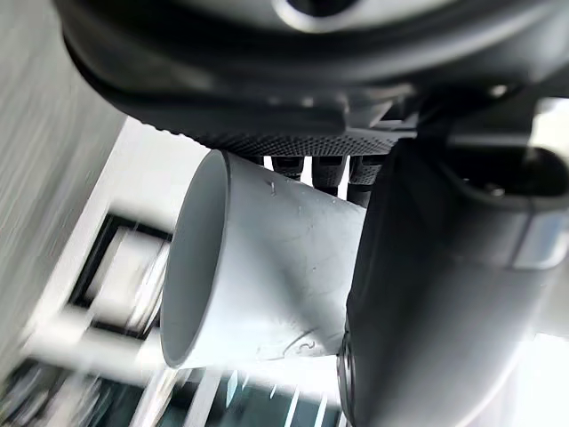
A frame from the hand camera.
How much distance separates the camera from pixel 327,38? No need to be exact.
0.04 m.
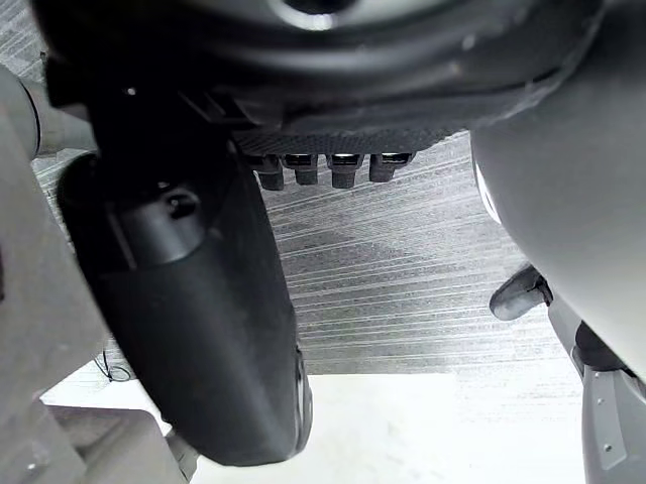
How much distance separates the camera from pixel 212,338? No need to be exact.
0.06 m.
